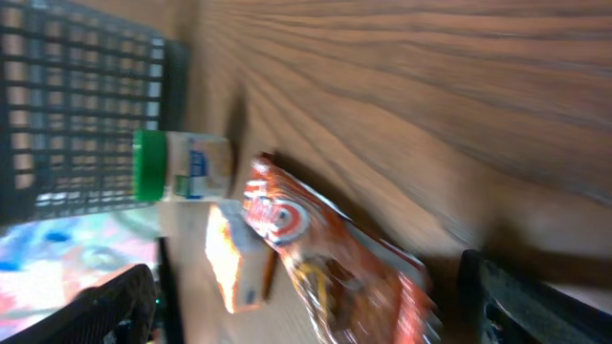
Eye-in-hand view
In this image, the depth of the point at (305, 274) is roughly 13.2 cm.
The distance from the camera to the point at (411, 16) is 11.2 cm.
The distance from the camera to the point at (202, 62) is 43.2 cm.
